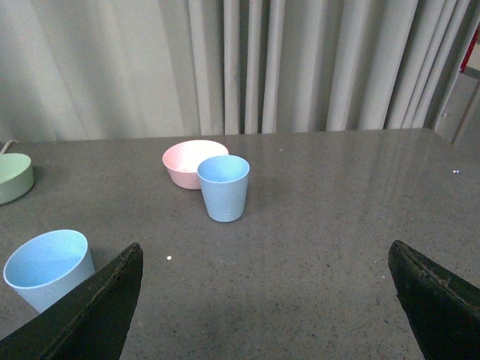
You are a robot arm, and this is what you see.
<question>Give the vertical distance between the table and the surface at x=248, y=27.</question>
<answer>9.1in</answer>
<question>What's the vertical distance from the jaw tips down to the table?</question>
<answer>8.9in</answer>
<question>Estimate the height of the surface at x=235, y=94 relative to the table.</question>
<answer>3.9in</answer>
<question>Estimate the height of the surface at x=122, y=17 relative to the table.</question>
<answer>10.0in</answer>
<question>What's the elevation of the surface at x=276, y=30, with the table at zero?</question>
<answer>8.9in</answer>
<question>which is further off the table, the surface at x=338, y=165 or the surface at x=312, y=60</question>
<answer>the surface at x=312, y=60</answer>
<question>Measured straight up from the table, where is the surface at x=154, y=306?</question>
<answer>0.0in</answer>
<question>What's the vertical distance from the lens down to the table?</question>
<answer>11.8in</answer>
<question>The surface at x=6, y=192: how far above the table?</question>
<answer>0.7in</answer>
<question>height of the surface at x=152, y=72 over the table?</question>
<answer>5.9in</answer>
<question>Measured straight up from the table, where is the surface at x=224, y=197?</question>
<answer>2.0in</answer>
